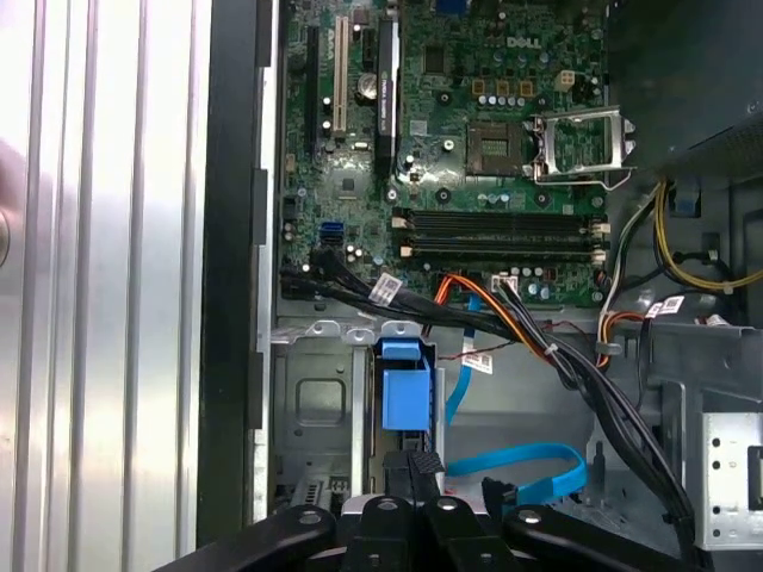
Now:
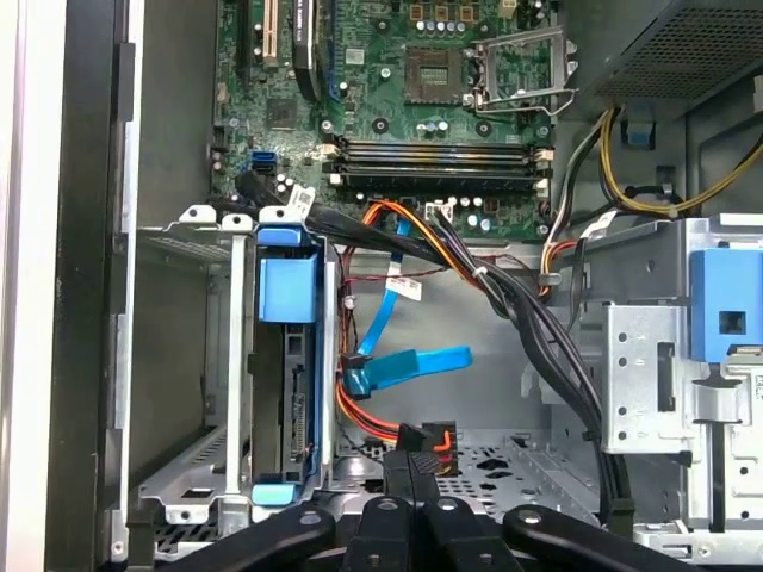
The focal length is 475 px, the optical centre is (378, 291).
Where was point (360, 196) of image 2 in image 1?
[427, 266]
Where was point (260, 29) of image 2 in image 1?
[329, 103]
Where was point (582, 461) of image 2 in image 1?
[642, 524]
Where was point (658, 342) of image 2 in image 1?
[748, 446]
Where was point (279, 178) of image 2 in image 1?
[349, 248]
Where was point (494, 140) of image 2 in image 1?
[551, 209]
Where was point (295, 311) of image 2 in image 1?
[415, 419]
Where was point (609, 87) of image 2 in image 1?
[668, 169]
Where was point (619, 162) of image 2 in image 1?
[669, 232]
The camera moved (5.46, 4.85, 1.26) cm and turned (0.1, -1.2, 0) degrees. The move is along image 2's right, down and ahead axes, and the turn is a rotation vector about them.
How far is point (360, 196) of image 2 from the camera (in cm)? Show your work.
Match in image 1: (427, 266)
Lens distortion: small
Corrected for the turn = (427, 266) rotated by (-0.1, 1.2, 0) degrees = (437, 267)
Parallax in x = 437 - 360 = 77 px
Pixels from centre = 437 - 378 = 59 px
Depth = (focal length * move right - pixels from centre * move ahead) / parallax = (475 * 5.46 - 59 * 1.26) / 77 = (2593.5 - 74.34) / 77 = 2519.16 / 77 = 32.7 cm
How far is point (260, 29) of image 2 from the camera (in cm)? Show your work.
Match in image 1: (329, 103)
Lens distortion: small
Corrected for the turn = (329, 103) rotated by (-0.1, 1.2, 0) degrees = (339, 104)
Parallax in x = 339 - 260 = 79 px
Pixels from centre = 339 - 378 = -39 px
Depth = (focal length * move right - pixels from centre * move ahead) / parallax = (475 * 5.46 - (-39) * 1.26) / 79 = (2593.5 - (-49.14)) / 79 = 2642.64 / 79 = 33.5 cm
